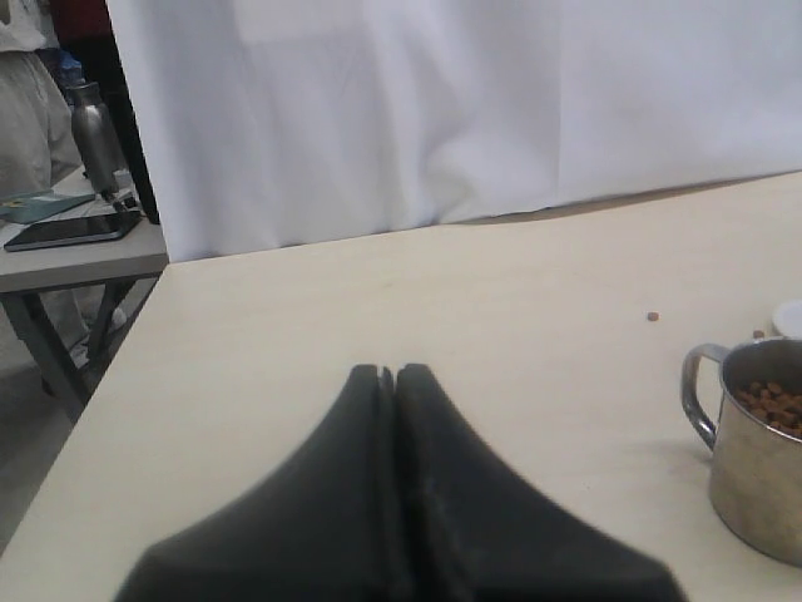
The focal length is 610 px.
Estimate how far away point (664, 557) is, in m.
0.31
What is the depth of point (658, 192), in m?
0.68
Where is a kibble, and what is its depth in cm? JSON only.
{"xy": [778, 408], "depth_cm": 31.2}
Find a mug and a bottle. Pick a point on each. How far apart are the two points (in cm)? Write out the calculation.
Mug: at (756, 473), depth ≈ 28.6 cm
Bottle: at (93, 131), depth ≈ 95.0 cm
Difference in the image plane ≈ 70.0 cm
Depth difference = 95.0 − 28.6 = 66.4 cm
Distance = √(difference in the image plane² + depth difference²) = √(70.0² + 66.4²) = 96.5 cm
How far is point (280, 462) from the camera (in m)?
0.40
